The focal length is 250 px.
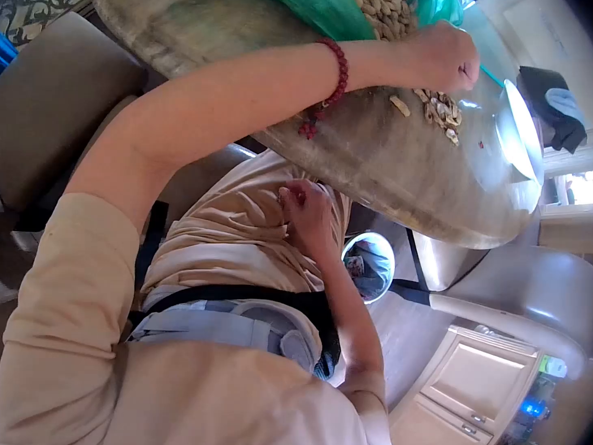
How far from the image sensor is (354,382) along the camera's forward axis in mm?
328

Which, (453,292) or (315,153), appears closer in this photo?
(315,153)

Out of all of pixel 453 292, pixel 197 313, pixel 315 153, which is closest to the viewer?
pixel 315 153

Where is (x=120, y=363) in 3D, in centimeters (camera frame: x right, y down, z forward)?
(-11.4, 9.6, 11.6)

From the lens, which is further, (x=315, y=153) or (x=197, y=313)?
(x=197, y=313)

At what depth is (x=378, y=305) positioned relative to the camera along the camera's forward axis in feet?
3.719

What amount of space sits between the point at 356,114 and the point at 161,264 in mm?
333

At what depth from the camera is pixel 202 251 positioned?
0.341 metres

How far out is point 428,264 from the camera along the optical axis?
2.340 feet

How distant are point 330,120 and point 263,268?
21.5cm

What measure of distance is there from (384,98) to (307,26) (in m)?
0.114

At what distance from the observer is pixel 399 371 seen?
1.166m

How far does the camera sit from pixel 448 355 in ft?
3.891

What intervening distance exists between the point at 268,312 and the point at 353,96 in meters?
0.261

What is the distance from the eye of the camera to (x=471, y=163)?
11.07 inches

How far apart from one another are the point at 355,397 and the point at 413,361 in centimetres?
125.0

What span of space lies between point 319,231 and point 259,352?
0.727 ft

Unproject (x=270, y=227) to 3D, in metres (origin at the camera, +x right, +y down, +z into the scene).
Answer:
(-0.046, 0.009, 0.431)

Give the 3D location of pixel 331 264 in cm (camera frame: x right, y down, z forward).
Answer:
(5.4, 6.1, 36.8)

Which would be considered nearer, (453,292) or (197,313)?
(197,313)

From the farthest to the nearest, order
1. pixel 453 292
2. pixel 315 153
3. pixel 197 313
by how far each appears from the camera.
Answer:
pixel 453 292 > pixel 197 313 > pixel 315 153

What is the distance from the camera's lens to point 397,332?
3.887 ft

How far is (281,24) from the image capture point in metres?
0.200
